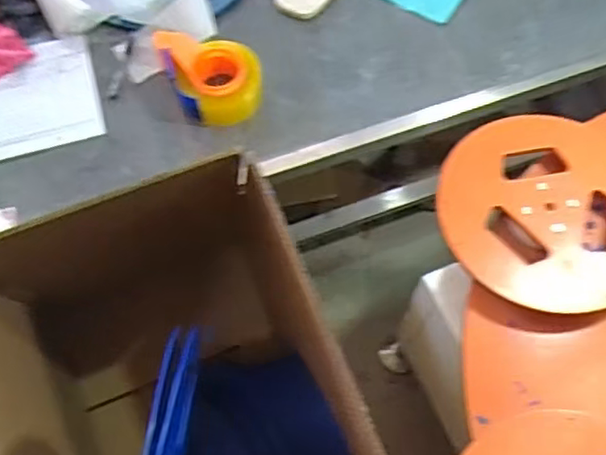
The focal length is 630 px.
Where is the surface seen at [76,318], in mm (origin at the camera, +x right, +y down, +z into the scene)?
(-381, 153, 1065)

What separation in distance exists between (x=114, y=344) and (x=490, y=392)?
0.691 metres

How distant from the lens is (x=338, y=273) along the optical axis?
136.4 cm

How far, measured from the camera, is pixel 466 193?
81.3 cm

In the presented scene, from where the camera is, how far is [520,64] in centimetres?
103.7

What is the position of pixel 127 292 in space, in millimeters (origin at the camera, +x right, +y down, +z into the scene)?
(-314, 116, 1134)

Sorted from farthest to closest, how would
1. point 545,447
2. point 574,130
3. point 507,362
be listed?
point 574,130
point 507,362
point 545,447

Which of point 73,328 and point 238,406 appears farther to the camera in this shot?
point 73,328

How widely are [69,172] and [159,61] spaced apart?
0.227 meters

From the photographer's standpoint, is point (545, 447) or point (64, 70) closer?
point (545, 447)

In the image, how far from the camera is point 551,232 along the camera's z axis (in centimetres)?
78.7

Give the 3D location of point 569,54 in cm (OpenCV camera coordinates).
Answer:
(43.4, -28.2, 103.1)

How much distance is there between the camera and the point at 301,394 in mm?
919

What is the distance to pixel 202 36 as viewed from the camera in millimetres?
1018

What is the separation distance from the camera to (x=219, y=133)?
960mm

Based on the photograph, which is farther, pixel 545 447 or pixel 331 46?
pixel 331 46

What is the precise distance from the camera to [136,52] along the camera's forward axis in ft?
3.387

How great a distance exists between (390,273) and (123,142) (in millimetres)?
677

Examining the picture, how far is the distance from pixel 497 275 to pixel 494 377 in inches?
4.86

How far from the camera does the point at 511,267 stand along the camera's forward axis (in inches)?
30.64

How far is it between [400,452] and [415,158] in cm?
62.2

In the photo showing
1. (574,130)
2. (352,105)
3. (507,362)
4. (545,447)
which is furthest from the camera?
(352,105)

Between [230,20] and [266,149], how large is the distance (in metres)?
0.247
